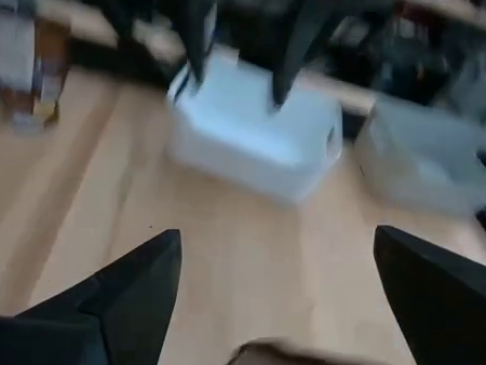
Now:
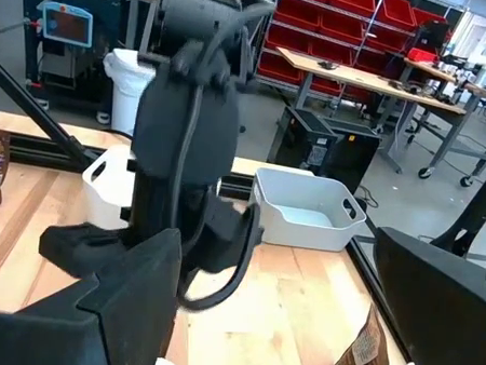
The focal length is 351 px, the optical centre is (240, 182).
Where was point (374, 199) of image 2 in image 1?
hidden
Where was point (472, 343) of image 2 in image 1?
on the gripper
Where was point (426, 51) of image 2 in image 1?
out of view
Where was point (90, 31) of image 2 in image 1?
out of view
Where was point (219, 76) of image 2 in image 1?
moved
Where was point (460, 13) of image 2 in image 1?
out of view
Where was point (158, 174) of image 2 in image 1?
moved
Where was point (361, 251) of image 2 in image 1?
out of view
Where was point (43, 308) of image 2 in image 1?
on the gripper
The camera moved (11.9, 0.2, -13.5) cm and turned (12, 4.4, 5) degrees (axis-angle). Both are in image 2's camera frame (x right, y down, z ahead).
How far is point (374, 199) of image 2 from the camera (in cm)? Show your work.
Match in image 1: hidden, so can't triangulate
Depth ≈ 294.7 cm
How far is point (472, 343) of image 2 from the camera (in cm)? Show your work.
Match in image 1: it moves with the camera, so can't triangulate
Depth ≈ 6.5 cm
